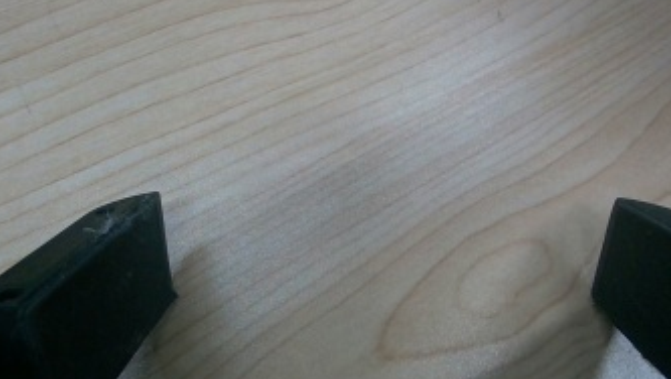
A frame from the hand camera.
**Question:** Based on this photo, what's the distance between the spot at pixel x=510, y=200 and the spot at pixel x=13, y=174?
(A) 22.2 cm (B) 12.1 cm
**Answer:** B

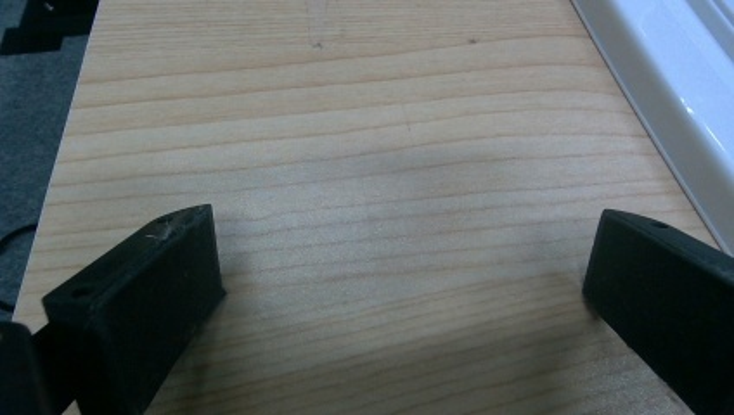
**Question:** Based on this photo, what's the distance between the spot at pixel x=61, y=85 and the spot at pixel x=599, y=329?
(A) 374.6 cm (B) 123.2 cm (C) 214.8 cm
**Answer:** B

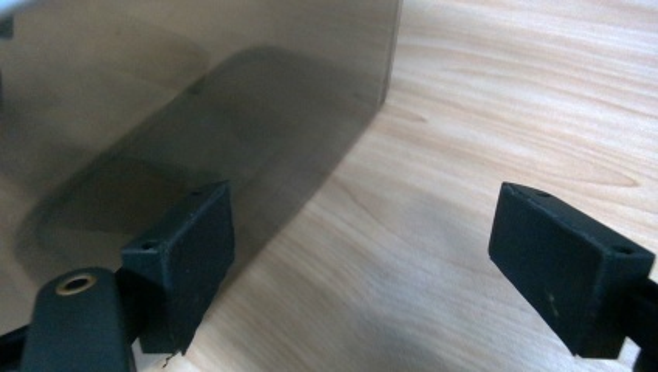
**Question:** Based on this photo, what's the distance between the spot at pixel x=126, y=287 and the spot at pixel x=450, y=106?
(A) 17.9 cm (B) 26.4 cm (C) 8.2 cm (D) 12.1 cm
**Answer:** A

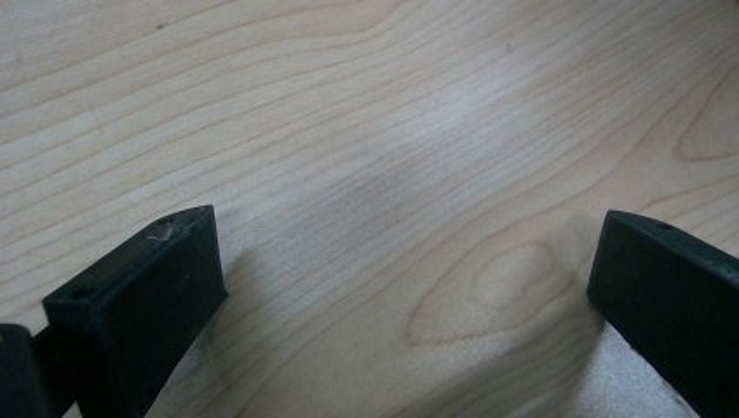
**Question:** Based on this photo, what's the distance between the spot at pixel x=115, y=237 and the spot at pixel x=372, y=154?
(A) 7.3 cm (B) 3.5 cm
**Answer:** A

